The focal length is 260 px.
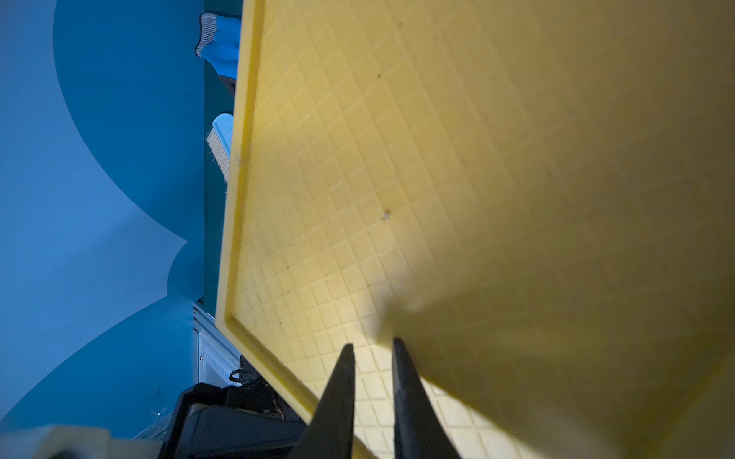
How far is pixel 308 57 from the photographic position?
10.0 centimetres

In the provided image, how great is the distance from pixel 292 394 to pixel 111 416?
851mm

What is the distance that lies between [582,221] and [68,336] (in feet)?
2.61

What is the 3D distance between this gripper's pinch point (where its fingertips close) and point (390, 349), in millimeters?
11

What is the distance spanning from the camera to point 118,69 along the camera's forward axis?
0.42m

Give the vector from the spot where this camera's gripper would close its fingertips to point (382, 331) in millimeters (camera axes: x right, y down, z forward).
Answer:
(6, -9, 7)

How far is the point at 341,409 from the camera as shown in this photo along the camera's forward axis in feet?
0.23

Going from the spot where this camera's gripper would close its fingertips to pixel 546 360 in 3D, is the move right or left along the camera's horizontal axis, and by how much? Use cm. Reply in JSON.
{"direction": "right", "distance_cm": 5.1}

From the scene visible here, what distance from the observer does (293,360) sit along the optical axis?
0.13m

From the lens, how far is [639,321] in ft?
0.20

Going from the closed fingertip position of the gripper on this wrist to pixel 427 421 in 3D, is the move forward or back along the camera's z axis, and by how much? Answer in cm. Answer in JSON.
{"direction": "back", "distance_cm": 3.1}

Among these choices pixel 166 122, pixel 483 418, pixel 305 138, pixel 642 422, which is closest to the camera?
pixel 642 422

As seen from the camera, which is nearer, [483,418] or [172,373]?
[483,418]

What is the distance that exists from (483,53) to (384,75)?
3.0 cm

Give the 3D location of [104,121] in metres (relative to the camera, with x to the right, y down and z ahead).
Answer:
(-0.442, -0.153, 0.431)

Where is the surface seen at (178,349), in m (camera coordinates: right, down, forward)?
(-0.506, 0.328, 0.692)

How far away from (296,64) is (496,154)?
0.273 ft

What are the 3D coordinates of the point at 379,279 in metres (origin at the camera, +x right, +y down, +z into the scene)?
(0.005, 0.022, 0.099)

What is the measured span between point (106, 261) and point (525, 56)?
0.71 metres

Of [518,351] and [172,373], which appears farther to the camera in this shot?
[172,373]

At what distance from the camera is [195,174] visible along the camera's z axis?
1.872 ft

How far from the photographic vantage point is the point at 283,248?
12.5cm

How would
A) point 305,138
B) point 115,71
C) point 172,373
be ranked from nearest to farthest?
point 305,138
point 115,71
point 172,373

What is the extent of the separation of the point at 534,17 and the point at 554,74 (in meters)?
0.01

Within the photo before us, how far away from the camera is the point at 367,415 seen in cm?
11.2

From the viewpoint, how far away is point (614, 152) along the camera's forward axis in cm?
5.7

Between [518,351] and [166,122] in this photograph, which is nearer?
[518,351]
